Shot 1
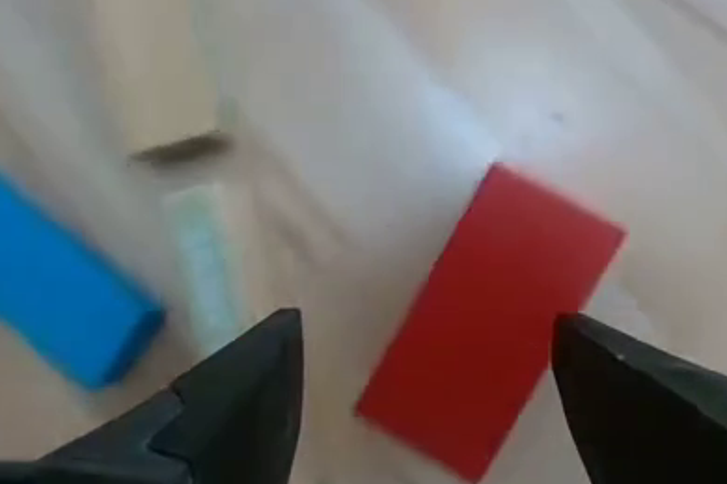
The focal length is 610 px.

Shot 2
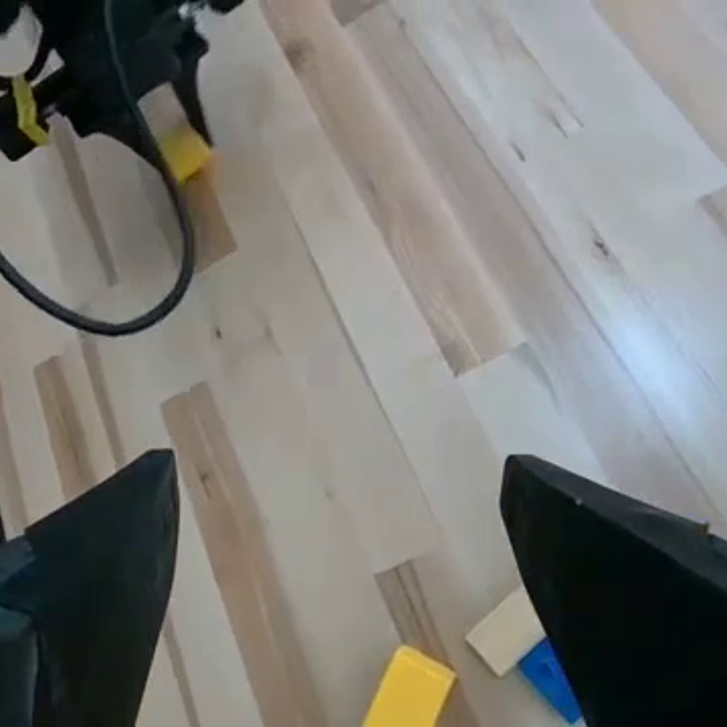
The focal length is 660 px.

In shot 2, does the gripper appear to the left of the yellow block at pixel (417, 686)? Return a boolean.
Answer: True
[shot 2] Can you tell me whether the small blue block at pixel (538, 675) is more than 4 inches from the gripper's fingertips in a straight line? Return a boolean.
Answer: True
